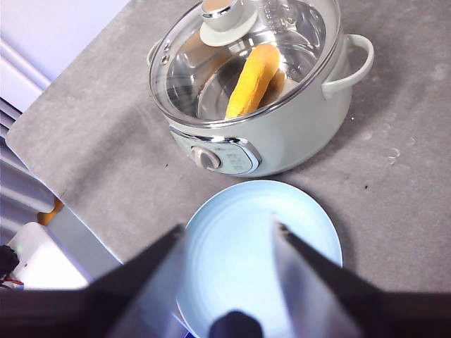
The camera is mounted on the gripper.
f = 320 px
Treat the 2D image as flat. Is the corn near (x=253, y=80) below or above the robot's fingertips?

In the 2D image, the corn near (x=253, y=80) is above the robot's fingertips.

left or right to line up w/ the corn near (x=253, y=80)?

For the corn near (x=253, y=80), it's right.

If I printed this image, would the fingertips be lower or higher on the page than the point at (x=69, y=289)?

The fingertips are higher in the image.

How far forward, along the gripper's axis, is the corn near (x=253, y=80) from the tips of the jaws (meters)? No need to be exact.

Around 0.31 m forward.

